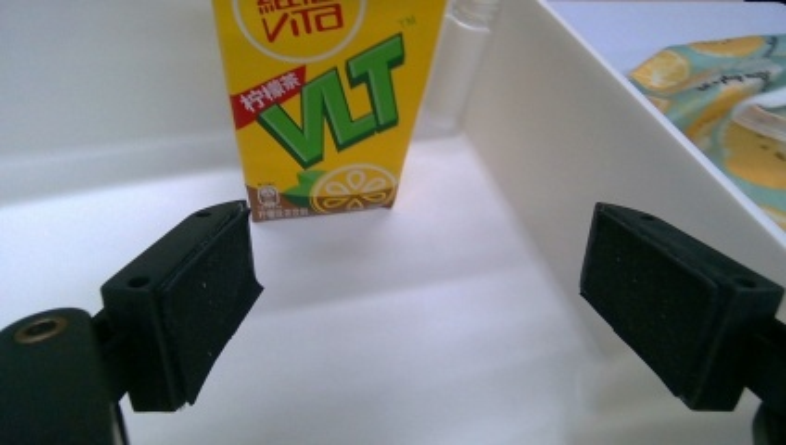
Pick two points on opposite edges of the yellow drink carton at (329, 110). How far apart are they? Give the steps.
Actual span: about 6.0 cm
Edge pixels: (232, 110), (416, 110)
Apparent span = 416 - 232 = 184 px
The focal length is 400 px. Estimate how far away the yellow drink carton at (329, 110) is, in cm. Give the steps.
Depth = focal length * actual span / apparent span = 400 * 6.0 / 184 = 13.0 cm
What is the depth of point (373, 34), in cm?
11.6
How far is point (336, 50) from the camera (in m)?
0.117
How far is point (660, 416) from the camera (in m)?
0.120
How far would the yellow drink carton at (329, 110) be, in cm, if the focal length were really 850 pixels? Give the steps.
Depth = focal length * actual span / apparent span = 850 * 6.0 / 184 = 27.7 cm
